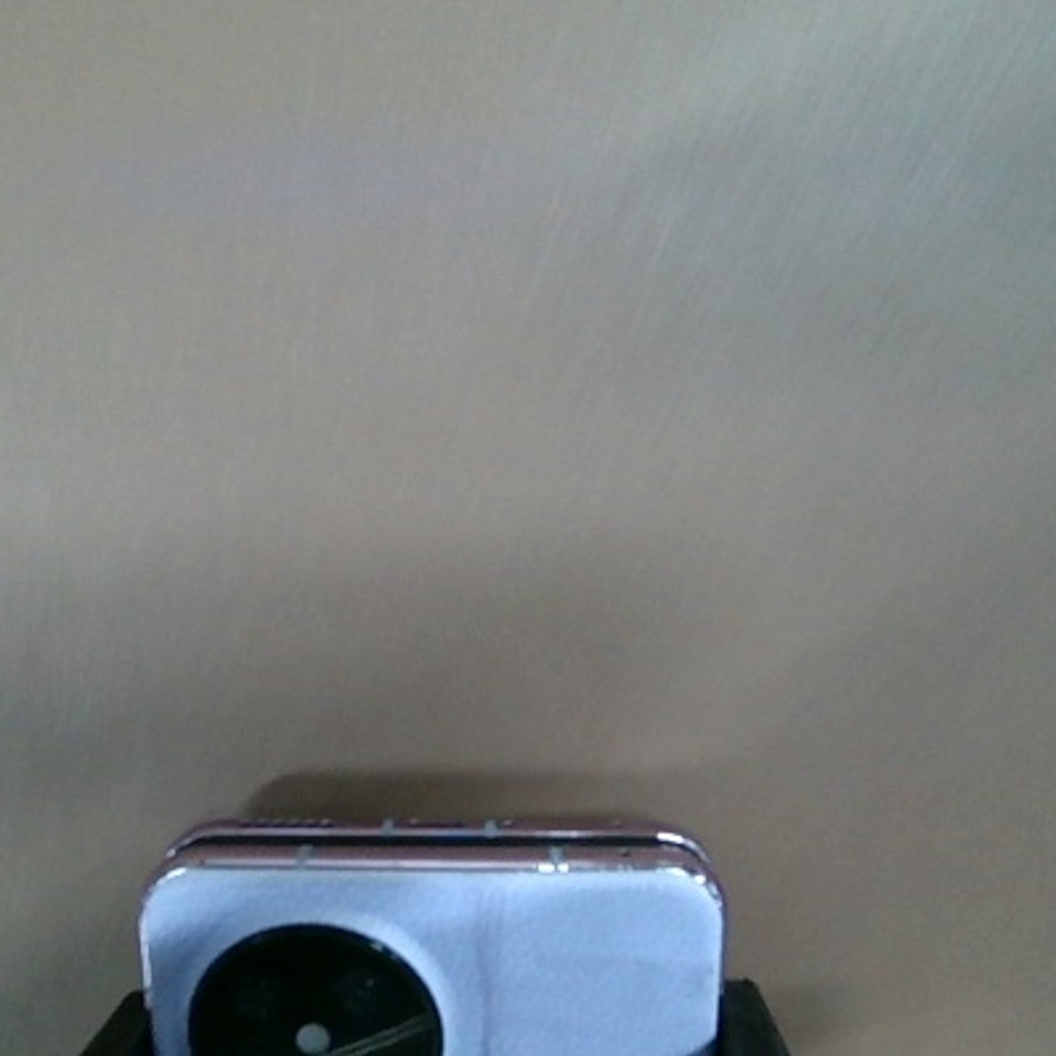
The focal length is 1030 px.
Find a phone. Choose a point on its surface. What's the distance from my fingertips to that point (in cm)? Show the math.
Where the fingertips would meet: pixel (442, 1014), depth ≈ 16.4 cm
Phone: pixel (436, 1033), depth ≈ 12.6 cm
Forward = object depth - fingertip depth = 12.6 - 16.4 = -3.8 cm
Right of the fingertips ≈ 0.2 cm
Down from the fingertips ≈ -1.1 cm
Straight-line distance = √(forward² + right² + down²) = √((-3.8)² + 0.2² + (-1.1)²) = 4.0 cm
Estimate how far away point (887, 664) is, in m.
0.144
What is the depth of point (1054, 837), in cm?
14.9
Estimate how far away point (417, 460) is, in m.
0.139
